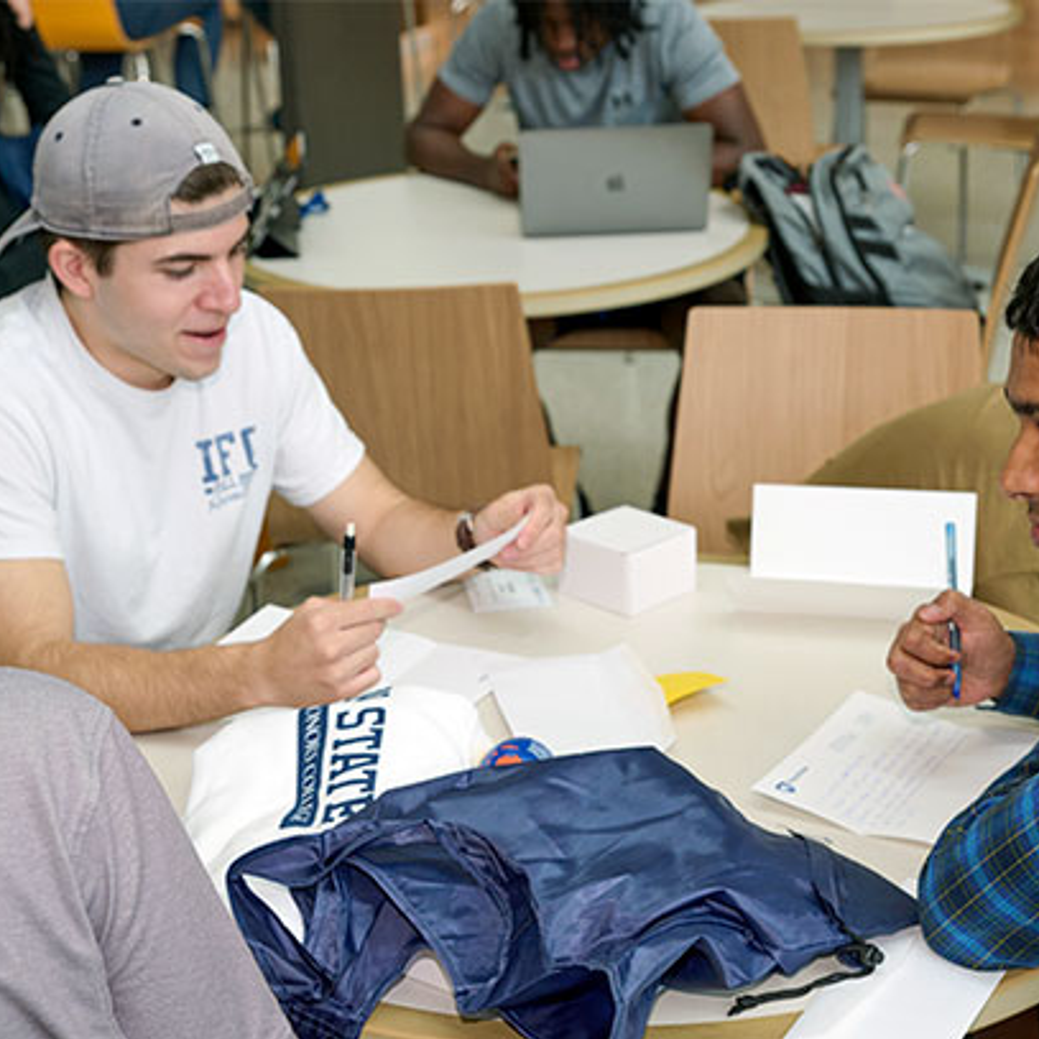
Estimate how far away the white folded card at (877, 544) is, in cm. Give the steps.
Endpoints: (750, 533), (975, 543)
Physical size ≈ 26.8 cm
Size in pixels = √((975 − 750)² + (543 − 533)²) = 225 px
Focal length ≈ 1810 px
Distance = focal length × physical size ÷ size in pixels = 1810 × 26.8 ÷ 225 = 215.6 cm
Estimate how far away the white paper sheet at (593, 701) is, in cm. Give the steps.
Endpoints: (494, 702), (665, 696)
Physical size ≈ 18.4 cm
Size in pixels = √((665 − 494)² + (702 − 696)²) = 171 px
Distance = focal length × physical size ÷ size in pixels = 1810 × 18.4 ÷ 171 = 194.8 cm
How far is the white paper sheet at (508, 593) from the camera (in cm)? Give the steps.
Endpoints: (464, 590), (553, 590)
Physical size ≈ 11.3 cm
Size in pixels = 553 − 464 = 89 px
Distance = focal length × physical size ÷ size in pixels = 1810 × 11.3 ÷ 89 = 229.8 cm
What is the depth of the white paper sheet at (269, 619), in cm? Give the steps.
Endpoints: (244, 620), (417, 670)
Physical size ≈ 21.1 cm
Size in pixels = √((417 − 244)² + (670 − 620)²) = 180 px
Distance = focal length × physical size ÷ size in pixels = 1810 × 21.1 ÷ 180 = 212.2 cm
